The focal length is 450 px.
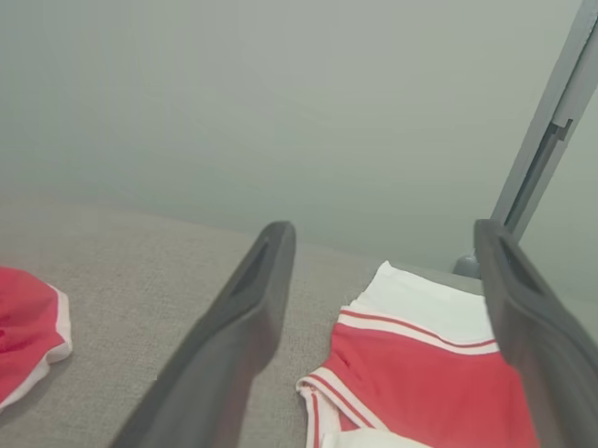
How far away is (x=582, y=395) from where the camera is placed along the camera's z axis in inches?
2.33

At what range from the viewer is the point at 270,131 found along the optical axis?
641 mm

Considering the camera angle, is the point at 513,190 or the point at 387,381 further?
the point at 513,190

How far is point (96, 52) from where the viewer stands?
61.0cm

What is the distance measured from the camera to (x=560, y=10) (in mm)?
527

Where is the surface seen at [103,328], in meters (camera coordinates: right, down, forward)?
(-0.115, 0.062, 0.297)

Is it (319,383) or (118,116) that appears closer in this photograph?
(319,383)

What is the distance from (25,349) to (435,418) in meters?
0.22

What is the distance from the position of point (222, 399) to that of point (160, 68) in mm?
607

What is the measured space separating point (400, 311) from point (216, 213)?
41.8 cm

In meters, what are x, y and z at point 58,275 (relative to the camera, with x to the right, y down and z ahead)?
(-0.159, 0.034, 0.337)

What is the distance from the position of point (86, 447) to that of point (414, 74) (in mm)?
532

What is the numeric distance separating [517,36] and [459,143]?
166 millimetres

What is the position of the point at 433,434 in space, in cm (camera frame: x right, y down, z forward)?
(7.5, 12.0, 25.0)

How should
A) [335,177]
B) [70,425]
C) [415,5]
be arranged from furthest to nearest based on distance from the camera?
[335,177] → [415,5] → [70,425]

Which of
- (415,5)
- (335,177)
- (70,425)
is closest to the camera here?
(70,425)

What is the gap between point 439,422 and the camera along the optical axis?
10.16 inches

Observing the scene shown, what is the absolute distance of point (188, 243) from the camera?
400 mm

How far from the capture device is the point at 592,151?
2.019 feet

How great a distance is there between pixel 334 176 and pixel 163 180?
0.24 meters

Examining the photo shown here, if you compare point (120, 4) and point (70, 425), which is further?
point (120, 4)

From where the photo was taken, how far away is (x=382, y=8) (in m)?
0.55

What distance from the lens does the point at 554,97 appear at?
584 mm
